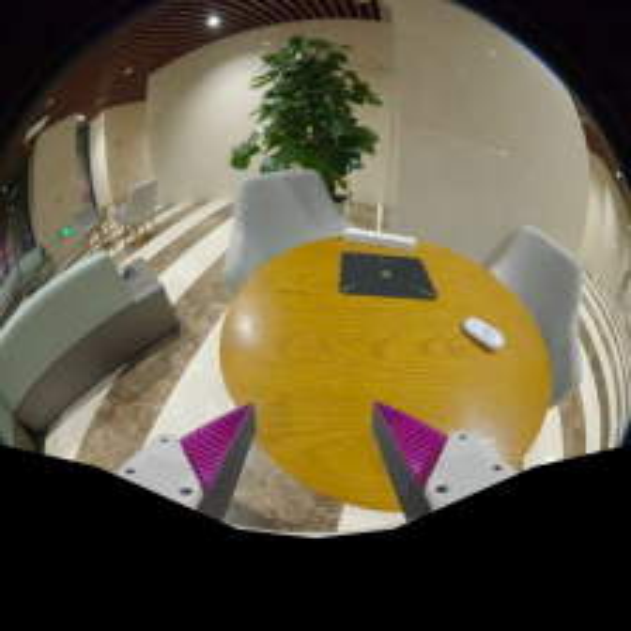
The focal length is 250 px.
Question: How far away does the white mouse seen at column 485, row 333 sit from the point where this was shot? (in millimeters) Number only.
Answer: 432

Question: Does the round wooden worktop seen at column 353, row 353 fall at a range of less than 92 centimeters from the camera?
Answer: yes

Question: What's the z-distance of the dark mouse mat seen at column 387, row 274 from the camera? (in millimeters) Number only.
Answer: 628

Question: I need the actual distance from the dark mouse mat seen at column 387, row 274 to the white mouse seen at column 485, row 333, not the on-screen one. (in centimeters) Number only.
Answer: 29.9

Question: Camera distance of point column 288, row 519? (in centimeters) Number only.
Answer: 75.7

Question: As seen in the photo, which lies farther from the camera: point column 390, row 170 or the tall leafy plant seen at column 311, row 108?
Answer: point column 390, row 170

